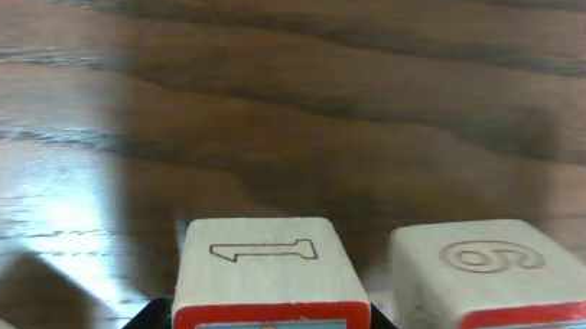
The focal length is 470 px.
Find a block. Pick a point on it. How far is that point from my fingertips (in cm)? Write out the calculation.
Where the fingertips would meet: at (252, 322), depth ≈ 9.5 cm
Block: at (272, 305), depth ≈ 6.9 cm
Ahead = object depth − fingertip depth = 6.9 − 9.5 = -2.6 cm
Right of the fingertips ≈ 0.3 cm
Down from the fingertips ≈ -1.2 cm
Distance = √(ahead² + right² + down²) = √((-2.6)² + 0.3² + (-1.2)²) = 2.9 cm
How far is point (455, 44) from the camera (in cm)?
8.9
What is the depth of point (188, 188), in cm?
9.4
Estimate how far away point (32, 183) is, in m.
0.09
